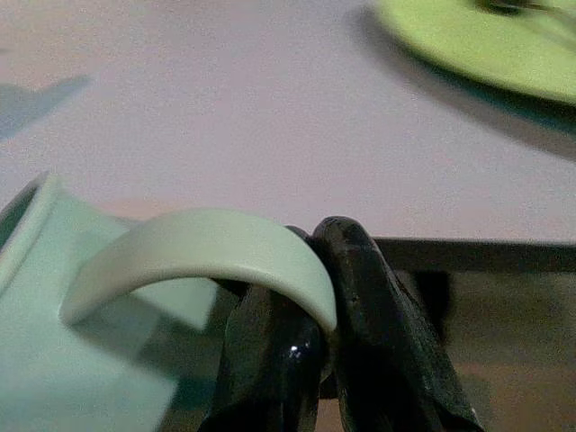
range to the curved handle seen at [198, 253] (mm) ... 59
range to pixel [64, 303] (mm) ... 67
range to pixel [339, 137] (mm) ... 144
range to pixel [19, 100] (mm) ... 166
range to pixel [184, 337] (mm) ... 82
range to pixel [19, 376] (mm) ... 60
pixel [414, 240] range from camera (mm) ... 113
